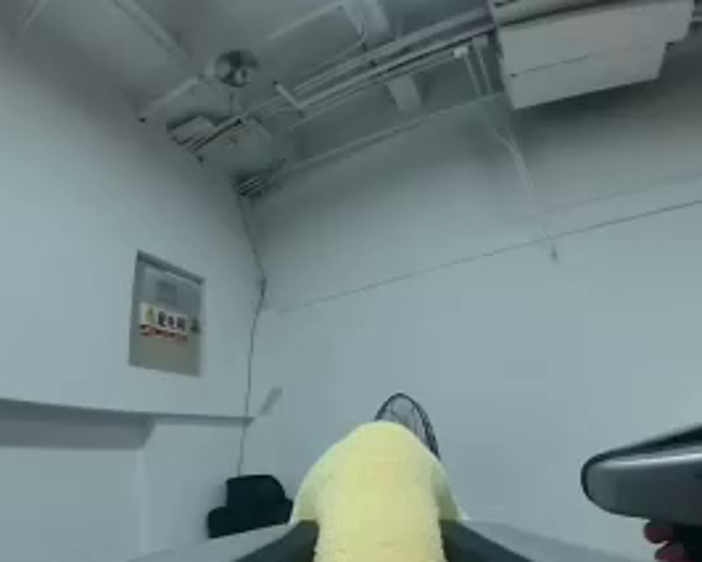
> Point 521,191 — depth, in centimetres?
About 205.7cm.
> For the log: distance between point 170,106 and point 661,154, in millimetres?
About 2665mm.
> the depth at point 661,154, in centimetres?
About 177.2cm.
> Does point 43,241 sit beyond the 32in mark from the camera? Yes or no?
Yes.
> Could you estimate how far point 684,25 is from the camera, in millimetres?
About 1417mm.
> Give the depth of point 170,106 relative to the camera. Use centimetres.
About 206.1cm.
